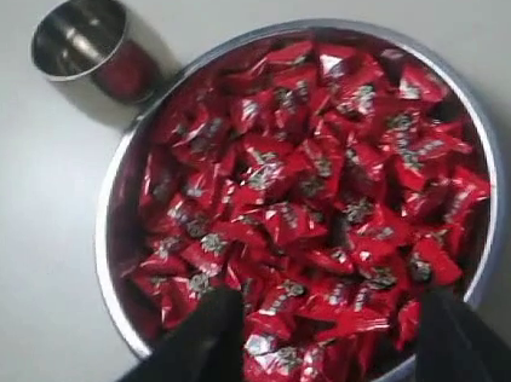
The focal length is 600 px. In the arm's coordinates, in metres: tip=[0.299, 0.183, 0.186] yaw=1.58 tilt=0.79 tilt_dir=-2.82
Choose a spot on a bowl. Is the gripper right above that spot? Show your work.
Bowl: at (116, 235)
Going straight down, the gripper lands at: (440, 381)
Gap right in the image: about -0.181 m
Gap up in the image: about 0.080 m
Image right, in the arm's axes = (cos(yaw), sin(yaw)) = (cos(1.58), sin(1.58)) = (-0.009, 1.000)
Image up, in the arm's axes = (-sin(yaw), cos(yaw)) = (-1.000, -0.009)
Move = gap right * image right + gap up * image up = -0.181 * (-0.009, 1.000) + 0.080 * (-1.000, -0.009) = (-0.078, -0.182) m
New position = tip + move = (0.299, 0.183) + (-0.078, -0.182) = (0.221, 0.001) m
Distance to move = sqrt((-0.078)^2 + (-0.182)^2) = 0.198 m
Lined up (within 0.02 m)? 0.198 >= 0.02, so no
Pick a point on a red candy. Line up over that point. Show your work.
Red candy: at (305, 186)
Going straight down, the gripper lands at: (440, 381)
Gap right in the image: about -0.069 m
Gap up in the image: about 0.105 m
Image right, in the arm's axes = (cos(yaw), sin(yaw)) = (cos(1.58), sin(1.58)) = (-0.009, 1.000)
Image up, in the arm's axes = (-sin(yaw), cos(yaw)) = (-1.000, -0.009)
Move = gap right * image right + gap up * image up = -0.069 * (-0.009, 1.000) + 0.105 * (-1.000, -0.009) = (-0.104, -0.070) m
New position = tip + move = (0.299, 0.183) + (-0.104, -0.070) = (0.195, 0.113) m
Distance to move = sqrt((-0.104)^2 + (-0.070)^2) = 0.125 m
Already lined up (within 0.02 m)? 0.125 >= 0.02, so no
